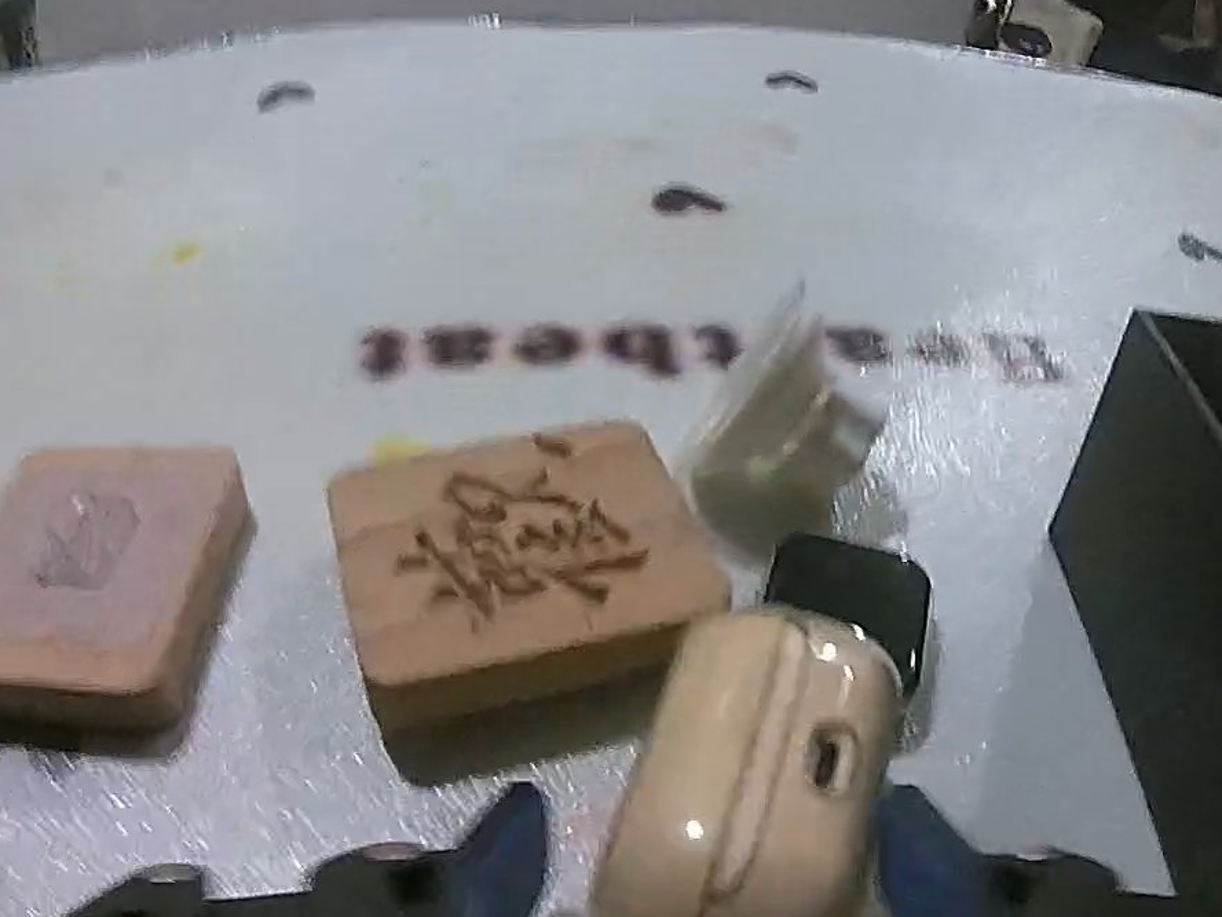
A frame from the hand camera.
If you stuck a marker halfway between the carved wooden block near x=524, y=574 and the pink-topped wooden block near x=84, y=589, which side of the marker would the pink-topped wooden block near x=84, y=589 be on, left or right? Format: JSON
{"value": "left"}
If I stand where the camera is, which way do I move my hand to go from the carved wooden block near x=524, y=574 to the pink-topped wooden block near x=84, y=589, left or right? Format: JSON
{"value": "left"}
